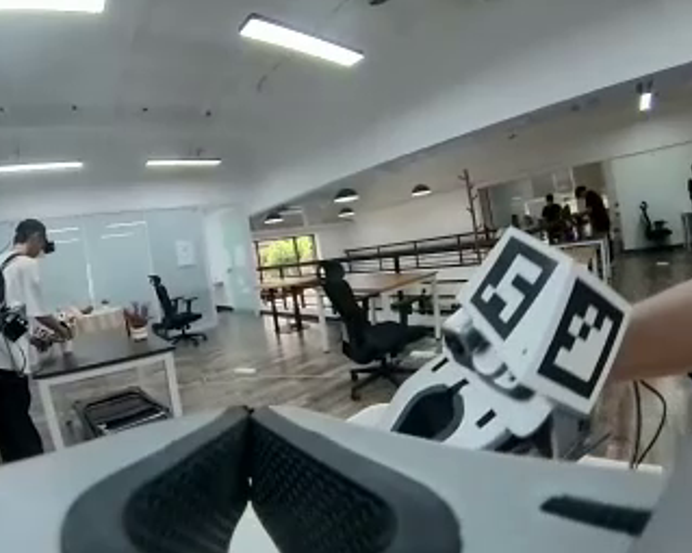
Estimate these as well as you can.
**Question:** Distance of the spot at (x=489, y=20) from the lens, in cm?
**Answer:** 290.4 cm

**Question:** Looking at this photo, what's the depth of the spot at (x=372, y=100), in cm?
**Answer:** 408.5 cm

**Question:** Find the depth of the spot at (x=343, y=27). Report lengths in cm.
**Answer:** 309.1 cm

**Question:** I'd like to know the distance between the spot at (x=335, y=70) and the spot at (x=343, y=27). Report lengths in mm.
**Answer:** 1118 mm

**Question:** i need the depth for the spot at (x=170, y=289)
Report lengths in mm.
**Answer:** 5026 mm

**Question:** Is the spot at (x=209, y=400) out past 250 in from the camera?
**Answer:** no

